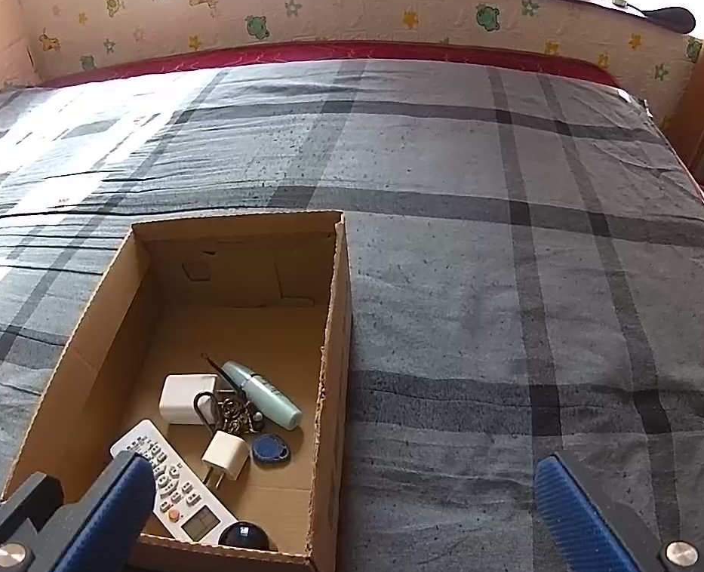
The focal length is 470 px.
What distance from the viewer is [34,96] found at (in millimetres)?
1045

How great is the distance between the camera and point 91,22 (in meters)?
1.290

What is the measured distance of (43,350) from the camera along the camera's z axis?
456 mm

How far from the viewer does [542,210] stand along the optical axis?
592 millimetres

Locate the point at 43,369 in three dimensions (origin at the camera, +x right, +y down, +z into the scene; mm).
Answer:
(-347, 87, 433)

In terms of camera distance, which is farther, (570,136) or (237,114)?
(237,114)

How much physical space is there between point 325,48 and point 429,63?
0.419 meters

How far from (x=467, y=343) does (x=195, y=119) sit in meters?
0.700

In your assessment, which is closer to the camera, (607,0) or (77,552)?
(77,552)

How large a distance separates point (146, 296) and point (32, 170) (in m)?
0.626

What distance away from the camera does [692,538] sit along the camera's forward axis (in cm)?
26.7

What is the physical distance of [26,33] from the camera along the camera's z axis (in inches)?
50.89

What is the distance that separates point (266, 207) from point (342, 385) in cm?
32.0

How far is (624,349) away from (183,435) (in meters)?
0.437

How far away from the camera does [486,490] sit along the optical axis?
33.3cm

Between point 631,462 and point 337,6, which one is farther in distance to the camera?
point 337,6

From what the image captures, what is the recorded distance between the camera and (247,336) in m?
0.455

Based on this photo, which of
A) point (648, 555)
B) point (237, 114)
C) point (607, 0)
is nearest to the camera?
point (648, 555)

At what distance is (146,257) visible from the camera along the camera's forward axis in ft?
1.446

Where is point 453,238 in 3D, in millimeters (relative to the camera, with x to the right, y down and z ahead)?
(124, -59, 556)

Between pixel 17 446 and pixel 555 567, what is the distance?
1.645 ft

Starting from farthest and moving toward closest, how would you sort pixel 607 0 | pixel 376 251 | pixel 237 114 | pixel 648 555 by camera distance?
pixel 607 0, pixel 237 114, pixel 376 251, pixel 648 555

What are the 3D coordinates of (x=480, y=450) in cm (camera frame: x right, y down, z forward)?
(10.6, 13.5, 35.6)
